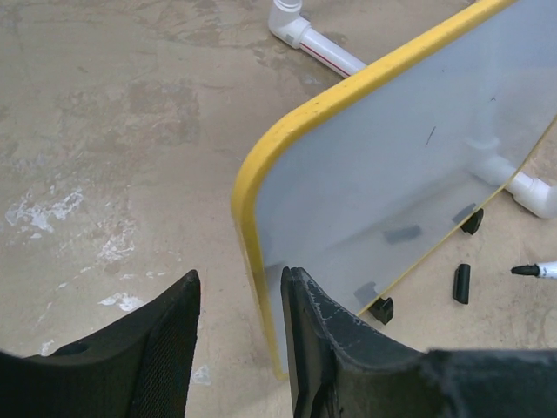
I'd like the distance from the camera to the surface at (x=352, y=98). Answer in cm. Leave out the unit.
11.0
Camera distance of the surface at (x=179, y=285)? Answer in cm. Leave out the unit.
11.8
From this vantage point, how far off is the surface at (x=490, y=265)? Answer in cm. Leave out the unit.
41.7
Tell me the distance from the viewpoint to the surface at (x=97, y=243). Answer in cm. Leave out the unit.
34.0
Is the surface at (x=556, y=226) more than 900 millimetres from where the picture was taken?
no
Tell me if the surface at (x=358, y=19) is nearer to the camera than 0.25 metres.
no
